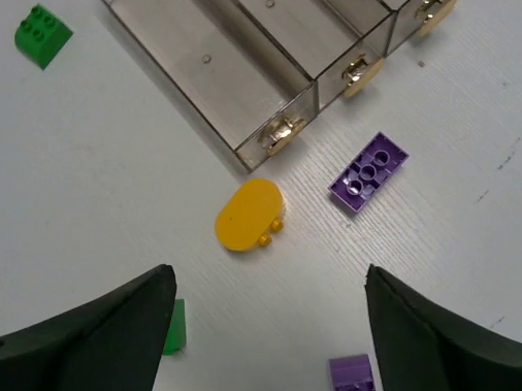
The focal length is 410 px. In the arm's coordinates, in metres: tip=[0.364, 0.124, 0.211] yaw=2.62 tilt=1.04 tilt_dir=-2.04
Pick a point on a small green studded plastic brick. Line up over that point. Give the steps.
Small green studded plastic brick: pixel (42, 34)
Going straight down, the gripper lands at: (298, 286)
Error right in the image ≈ -0.236 m
Error up in the image ≈ 0.226 m
Image right, in the arm's axes = (cos(yaw), sin(yaw)) = (cos(2.62), sin(2.62)) = (-0.867, 0.498)
Image up, in the arm's axes = (-sin(yaw), cos(yaw)) = (-0.498, -0.867)
Move = error right × image right + error up × image up = -0.236 × (-0.867, 0.498) + 0.226 × (-0.498, -0.867) = (0.092, -0.313) m
Goal = tip + move = (0.364, 0.124) + (0.092, -0.313) = (0.456, -0.189) m
Distance to move = √(0.092² + (-0.313)²) = 0.326 m
Lined up to begin with (within 0.02 m)? 0.326 ≥ 0.02, so no
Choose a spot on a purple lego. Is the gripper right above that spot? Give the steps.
Purple lego: pixel (382, 157)
Going straight down, the gripper lands at: (298, 286)
Error right in the image ≈ 0.069 m
Error up in the image ≈ 0.107 m
Image right, in the arm's axes = (cos(yaw), sin(yaw)) = (cos(2.62), sin(2.62)) = (-0.867, 0.498)
Image up, in the arm's axes = (-sin(yaw), cos(yaw)) = (-0.498, -0.867)
Move = error right × image right + error up × image up = 0.069 × (-0.867, 0.498) + 0.107 × (-0.498, -0.867) = (-0.113, -0.058) m
Goal = tip + move = (0.364, 0.124) + (-0.113, -0.058) = (0.251, 0.066) m
Distance to move = √((-0.113)² + (-0.058)²) = 0.127 m
Lined up (within 0.02 m)? 0.127 ≥ 0.02, so no
